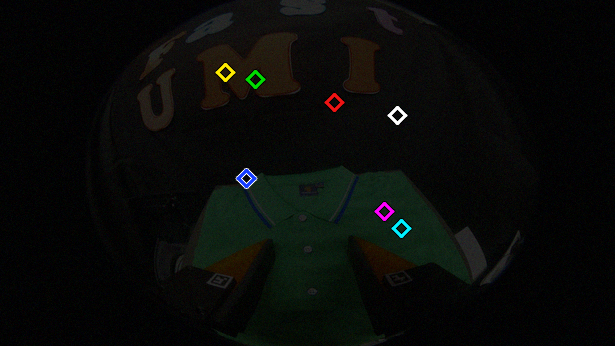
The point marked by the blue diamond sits 68 cm from the camera.
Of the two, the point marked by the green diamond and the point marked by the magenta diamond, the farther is the point marked by the green diamond.
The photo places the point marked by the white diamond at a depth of 58 cm.
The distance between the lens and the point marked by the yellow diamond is 37 cm.
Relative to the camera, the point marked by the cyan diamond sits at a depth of 16 cm.
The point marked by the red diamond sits 53 cm from the camera.
